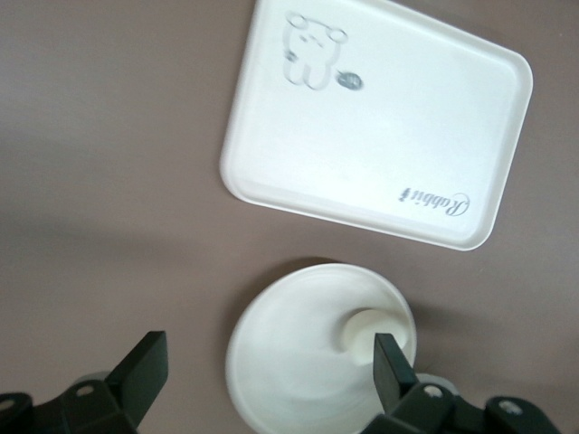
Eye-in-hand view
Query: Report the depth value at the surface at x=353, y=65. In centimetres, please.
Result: about 34.3 centimetres
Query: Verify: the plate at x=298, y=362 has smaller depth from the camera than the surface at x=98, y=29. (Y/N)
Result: N
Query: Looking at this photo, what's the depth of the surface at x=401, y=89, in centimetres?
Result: about 35.7 centimetres
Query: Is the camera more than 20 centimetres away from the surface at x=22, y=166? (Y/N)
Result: Y
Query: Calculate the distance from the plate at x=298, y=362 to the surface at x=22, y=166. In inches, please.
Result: about 12.4 inches
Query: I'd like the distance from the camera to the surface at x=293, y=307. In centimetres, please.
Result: about 35.6 centimetres
